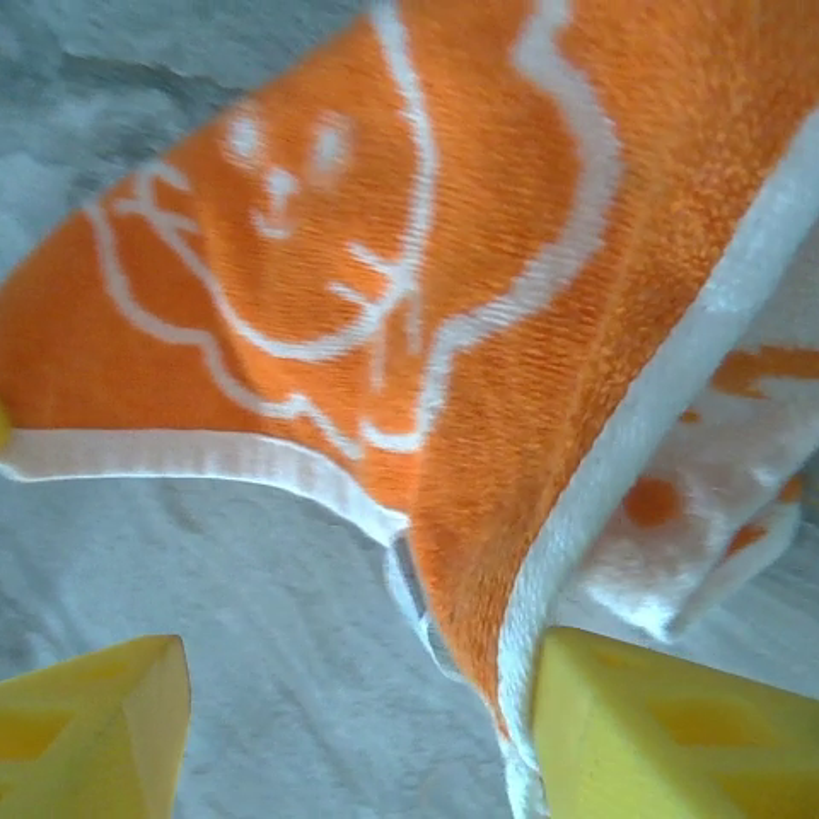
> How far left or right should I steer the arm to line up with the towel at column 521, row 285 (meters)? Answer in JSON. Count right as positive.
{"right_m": 0.029}
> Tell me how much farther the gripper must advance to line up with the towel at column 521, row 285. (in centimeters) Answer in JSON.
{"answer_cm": 4.7}
